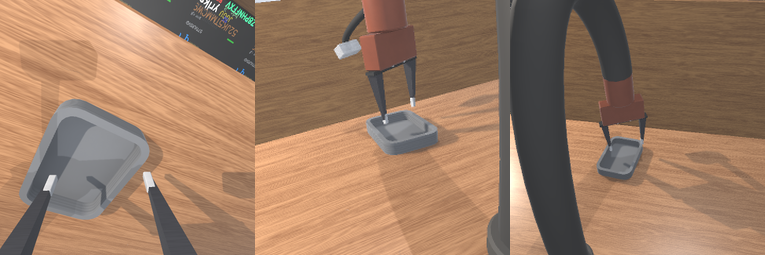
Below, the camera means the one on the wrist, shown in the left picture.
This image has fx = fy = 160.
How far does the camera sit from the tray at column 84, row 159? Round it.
18 centimeters

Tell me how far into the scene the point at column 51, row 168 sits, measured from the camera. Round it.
17 centimeters

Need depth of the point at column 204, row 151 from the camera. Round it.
20 centimeters

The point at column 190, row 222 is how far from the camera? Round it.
27 centimeters

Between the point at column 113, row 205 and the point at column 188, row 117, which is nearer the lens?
the point at column 188, row 117

